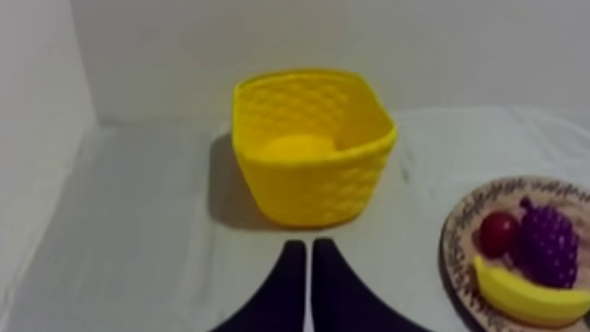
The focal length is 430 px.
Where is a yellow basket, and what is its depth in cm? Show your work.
Location: (313, 161)
Edges: (233, 149), (392, 149)
Apparent span = 392 - 233 = 159 px
Actual span ≈ 17.9 cm
Depth = focal length × actual span / apparent span = 430 × 17.9 / 159 = 48.4 cm
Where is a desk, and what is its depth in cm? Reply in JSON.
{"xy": [138, 276], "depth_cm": 45.9}
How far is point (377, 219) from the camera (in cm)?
52.9
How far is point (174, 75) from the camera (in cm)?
71.5
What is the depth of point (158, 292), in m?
0.44
